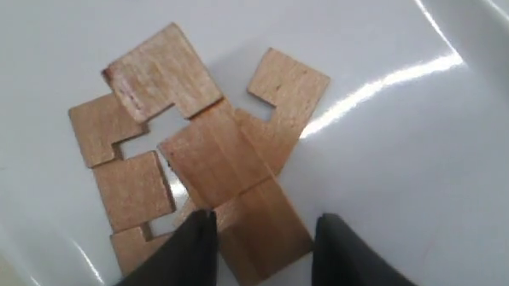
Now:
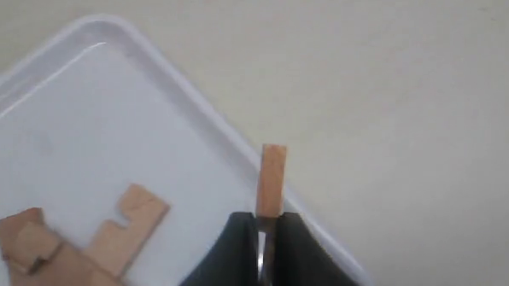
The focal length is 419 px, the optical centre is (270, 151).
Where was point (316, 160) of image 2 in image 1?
out of view
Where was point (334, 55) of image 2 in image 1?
out of view
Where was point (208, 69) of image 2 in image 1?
out of view
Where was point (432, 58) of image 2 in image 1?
out of view
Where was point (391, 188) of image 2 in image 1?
out of view
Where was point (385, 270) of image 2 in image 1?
out of view
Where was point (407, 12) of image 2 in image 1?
out of view
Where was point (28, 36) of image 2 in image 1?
out of view
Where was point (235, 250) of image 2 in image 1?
on the gripper
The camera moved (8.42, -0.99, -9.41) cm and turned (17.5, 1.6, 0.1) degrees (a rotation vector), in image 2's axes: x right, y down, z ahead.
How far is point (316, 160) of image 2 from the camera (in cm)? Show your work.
Match in image 1: out of view, so can't triangulate
Depth ≈ 25.5 cm
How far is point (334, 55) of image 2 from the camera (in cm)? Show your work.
Match in image 1: out of view, so can't triangulate
Depth ≈ 27.6 cm
